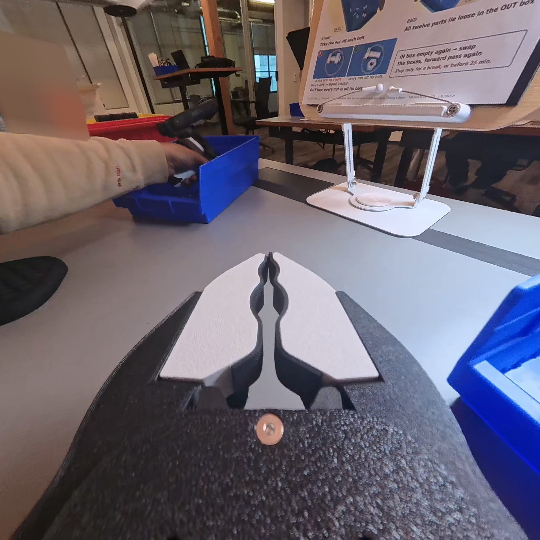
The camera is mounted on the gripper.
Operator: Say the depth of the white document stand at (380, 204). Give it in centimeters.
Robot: Approximately 42 cm
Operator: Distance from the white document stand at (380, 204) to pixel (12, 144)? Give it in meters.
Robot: Approximately 0.55 m
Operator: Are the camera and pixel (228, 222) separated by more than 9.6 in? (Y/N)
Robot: Y
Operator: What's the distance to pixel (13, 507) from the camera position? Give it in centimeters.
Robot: Approximately 14 cm
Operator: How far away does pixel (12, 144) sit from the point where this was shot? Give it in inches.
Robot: Approximately 11 in
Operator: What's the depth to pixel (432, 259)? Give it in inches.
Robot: Approximately 12 in
